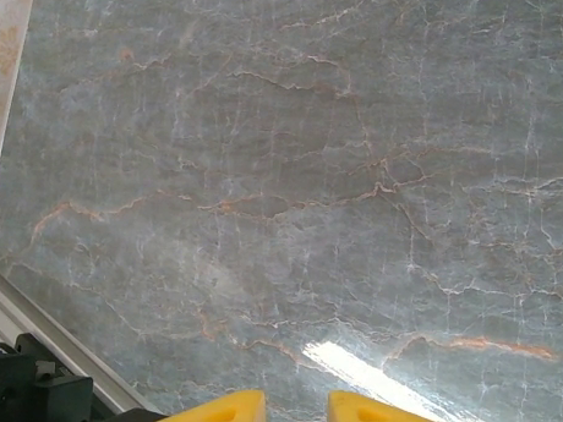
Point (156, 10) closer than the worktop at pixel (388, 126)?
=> No
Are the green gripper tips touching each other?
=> The tips are yellow, and they're apart
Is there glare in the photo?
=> Yes
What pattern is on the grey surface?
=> White and orange-brown veins
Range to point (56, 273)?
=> About 48.5cm
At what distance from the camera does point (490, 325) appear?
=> About 26.0cm
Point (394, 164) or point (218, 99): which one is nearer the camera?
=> Point (394, 164)
